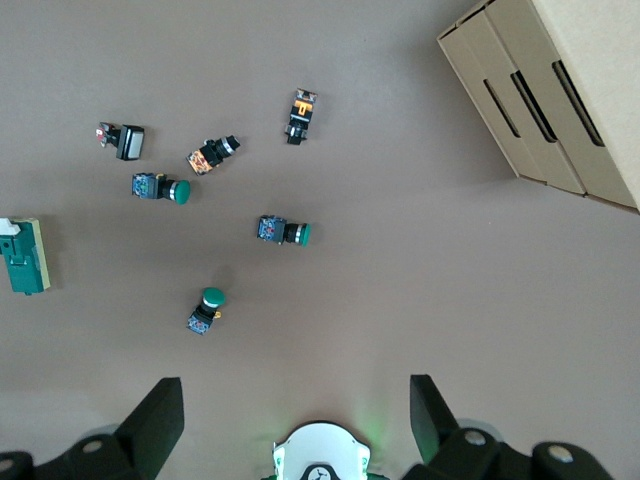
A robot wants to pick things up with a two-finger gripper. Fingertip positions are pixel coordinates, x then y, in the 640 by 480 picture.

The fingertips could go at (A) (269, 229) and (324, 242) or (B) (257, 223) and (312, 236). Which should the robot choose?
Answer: B

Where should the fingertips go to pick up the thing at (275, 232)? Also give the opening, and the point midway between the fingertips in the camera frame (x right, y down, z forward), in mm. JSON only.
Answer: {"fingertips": [[281, 247], [288, 212]], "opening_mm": 59, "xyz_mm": [-60, -18, 619]}

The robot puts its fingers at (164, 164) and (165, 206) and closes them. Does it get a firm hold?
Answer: Yes

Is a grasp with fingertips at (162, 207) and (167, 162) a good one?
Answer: Yes

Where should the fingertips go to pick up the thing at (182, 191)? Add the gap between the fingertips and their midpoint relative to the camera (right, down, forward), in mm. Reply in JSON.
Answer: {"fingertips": [[163, 202], [165, 167]], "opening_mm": 56, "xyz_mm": [-245, -87, 600]}

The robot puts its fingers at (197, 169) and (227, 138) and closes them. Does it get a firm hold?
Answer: No

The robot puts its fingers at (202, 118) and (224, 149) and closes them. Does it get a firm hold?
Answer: No

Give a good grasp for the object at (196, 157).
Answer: [[203, 135], [227, 167]]

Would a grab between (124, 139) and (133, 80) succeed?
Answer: No

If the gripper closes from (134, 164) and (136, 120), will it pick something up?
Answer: Yes

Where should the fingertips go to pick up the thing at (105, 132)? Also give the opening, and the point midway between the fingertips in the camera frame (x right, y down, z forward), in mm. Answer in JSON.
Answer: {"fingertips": [[121, 119], [123, 163]], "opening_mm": 65, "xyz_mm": [-302, -150, 580]}

